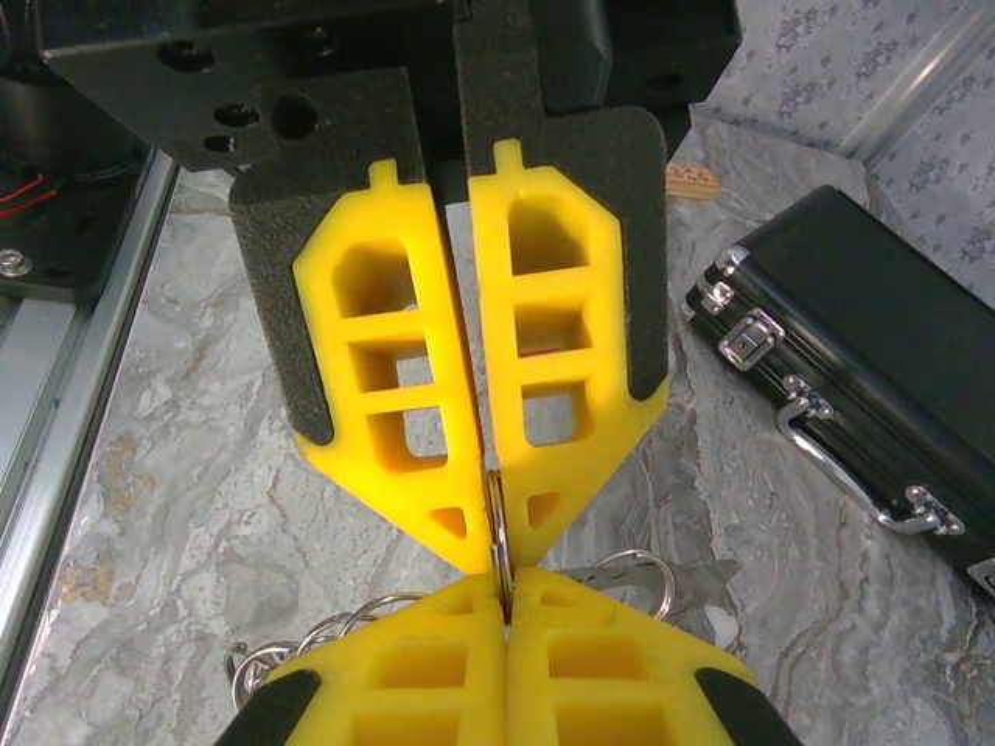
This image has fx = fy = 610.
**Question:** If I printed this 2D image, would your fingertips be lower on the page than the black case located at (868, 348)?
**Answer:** yes

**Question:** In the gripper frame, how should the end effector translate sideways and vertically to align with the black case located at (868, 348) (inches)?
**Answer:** right: 8.9 in, down: 2.8 in

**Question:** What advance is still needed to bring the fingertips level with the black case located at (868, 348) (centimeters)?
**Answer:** about 26.9 cm

